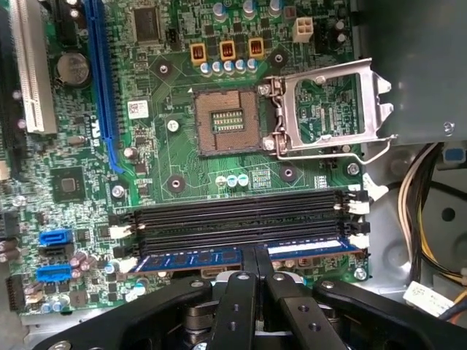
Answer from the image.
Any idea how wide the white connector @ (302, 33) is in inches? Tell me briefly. The width of the white connector @ (302, 33) is 0.5 inches.
